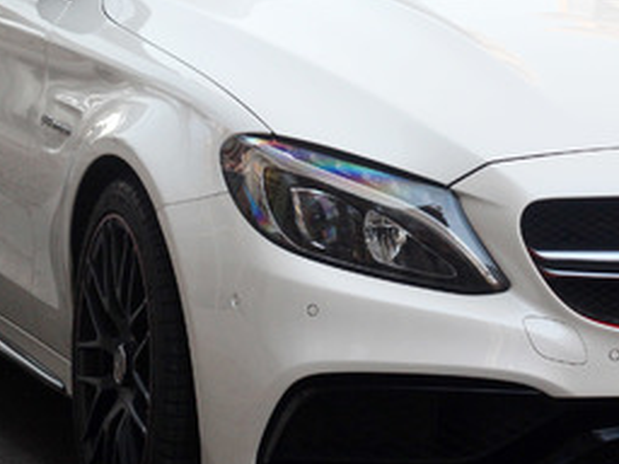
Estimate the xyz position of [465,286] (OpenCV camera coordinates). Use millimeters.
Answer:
(250, 87, 4589)

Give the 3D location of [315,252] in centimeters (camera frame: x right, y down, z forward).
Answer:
(1, 3, 464)

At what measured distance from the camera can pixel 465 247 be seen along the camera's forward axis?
4.59 metres

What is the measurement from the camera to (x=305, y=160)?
15.4ft

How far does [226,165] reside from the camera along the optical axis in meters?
4.78

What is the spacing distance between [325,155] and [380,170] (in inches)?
4.0

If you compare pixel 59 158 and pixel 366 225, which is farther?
pixel 59 158

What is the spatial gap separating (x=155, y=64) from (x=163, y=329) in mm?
568

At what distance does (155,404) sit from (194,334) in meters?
0.17

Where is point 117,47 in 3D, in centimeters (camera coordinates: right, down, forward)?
(-36, -35, 539)

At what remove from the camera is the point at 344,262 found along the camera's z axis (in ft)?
15.2

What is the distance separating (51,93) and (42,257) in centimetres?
32

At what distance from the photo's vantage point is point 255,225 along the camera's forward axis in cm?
469

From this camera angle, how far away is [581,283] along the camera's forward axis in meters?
4.60

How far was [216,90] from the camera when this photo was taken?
4.94 meters

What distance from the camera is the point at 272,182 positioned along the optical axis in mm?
4717

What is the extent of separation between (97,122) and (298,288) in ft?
2.69

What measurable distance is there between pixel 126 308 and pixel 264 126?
0.51 metres

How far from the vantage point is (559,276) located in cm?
460
